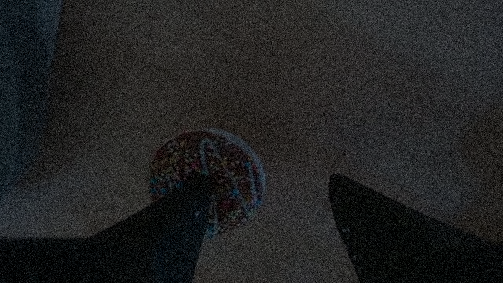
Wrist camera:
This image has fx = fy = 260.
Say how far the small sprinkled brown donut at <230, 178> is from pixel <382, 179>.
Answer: Around 7.2 centimetres
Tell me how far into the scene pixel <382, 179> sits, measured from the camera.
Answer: Around 11.8 centimetres
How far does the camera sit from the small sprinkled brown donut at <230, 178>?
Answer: Around 9.5 centimetres
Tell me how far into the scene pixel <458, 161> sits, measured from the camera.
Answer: Around 11.2 centimetres
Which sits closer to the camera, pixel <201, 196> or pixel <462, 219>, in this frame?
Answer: Pixel <201, 196>
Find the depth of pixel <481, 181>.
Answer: Around 11.5 centimetres
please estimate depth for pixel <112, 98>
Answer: Around 11.2 centimetres
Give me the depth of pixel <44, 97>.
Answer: Around 10.7 centimetres
